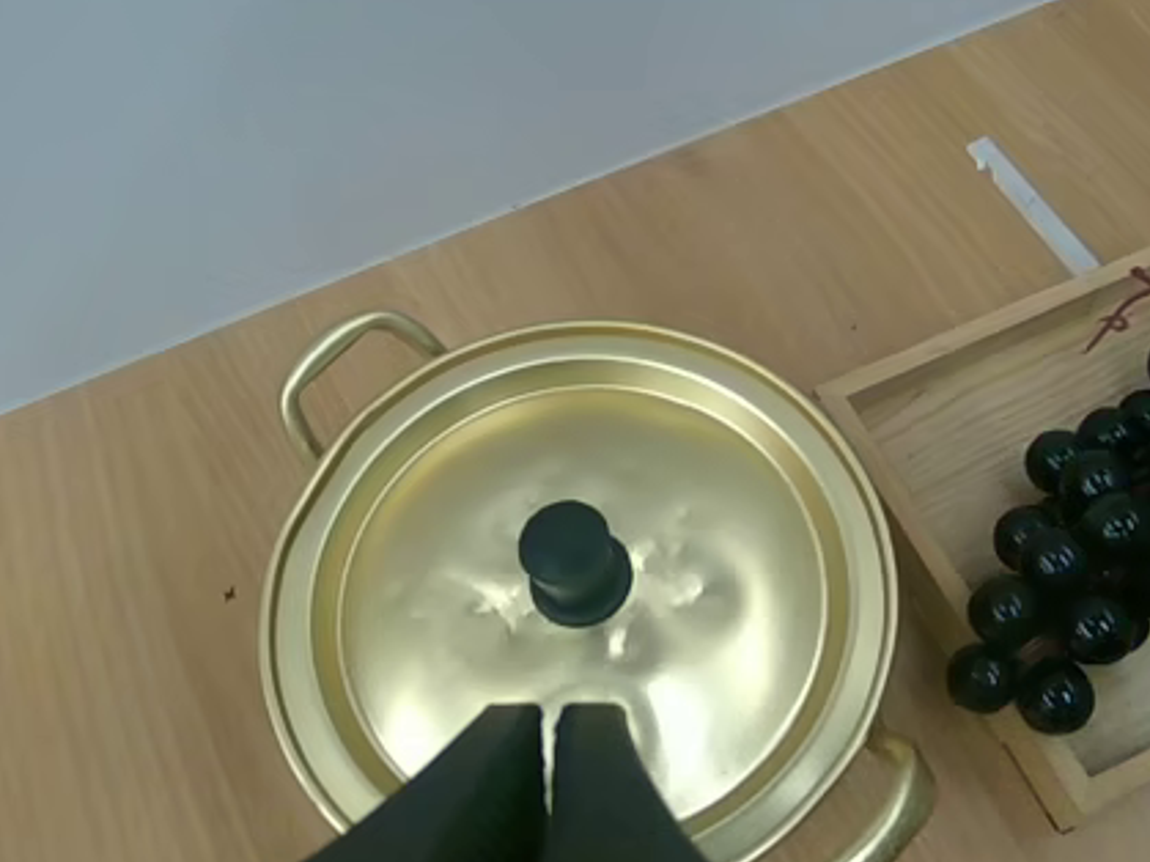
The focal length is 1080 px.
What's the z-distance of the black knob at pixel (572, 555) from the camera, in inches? 10.4 in
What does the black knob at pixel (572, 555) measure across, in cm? 2.4 cm
